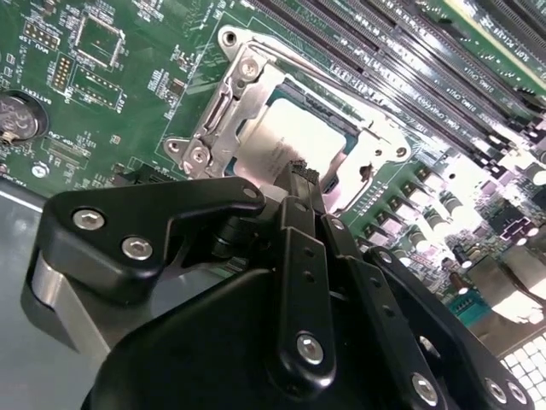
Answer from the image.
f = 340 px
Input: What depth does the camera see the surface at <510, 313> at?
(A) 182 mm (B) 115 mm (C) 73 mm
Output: (A) 182 mm
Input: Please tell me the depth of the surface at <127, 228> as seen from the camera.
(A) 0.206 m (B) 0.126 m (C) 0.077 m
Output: (C) 0.077 m
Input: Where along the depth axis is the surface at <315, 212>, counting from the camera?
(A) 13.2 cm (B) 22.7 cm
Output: (A) 13.2 cm
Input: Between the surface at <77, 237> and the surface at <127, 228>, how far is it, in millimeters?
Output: 11 mm
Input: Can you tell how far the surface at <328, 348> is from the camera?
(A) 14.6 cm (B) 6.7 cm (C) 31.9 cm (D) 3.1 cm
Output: (B) 6.7 cm
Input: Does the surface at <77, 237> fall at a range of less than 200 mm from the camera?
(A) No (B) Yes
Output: (B) Yes
